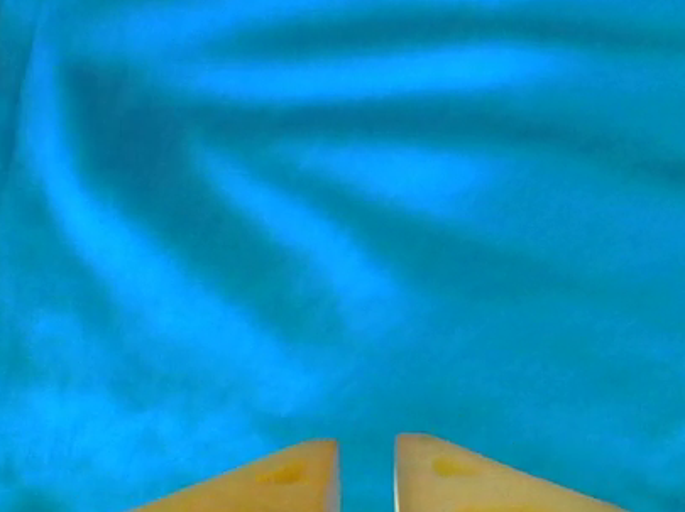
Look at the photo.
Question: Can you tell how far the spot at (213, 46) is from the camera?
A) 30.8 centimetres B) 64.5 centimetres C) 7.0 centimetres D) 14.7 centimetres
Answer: D)

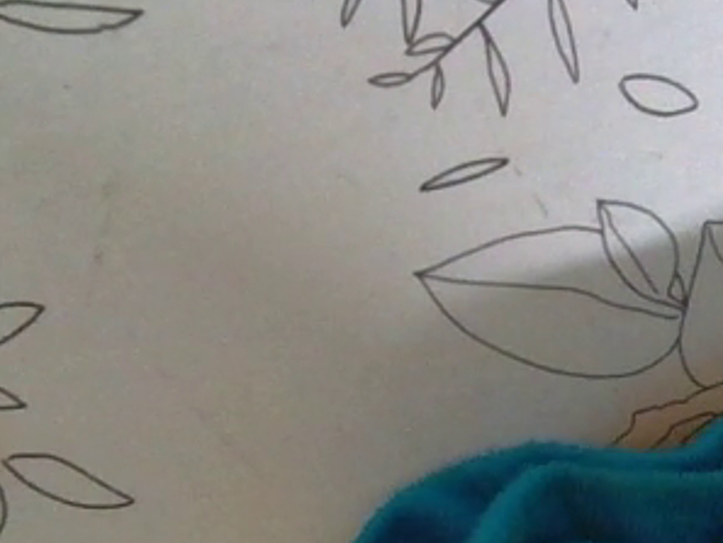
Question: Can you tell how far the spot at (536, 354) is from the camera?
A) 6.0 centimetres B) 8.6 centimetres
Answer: B)

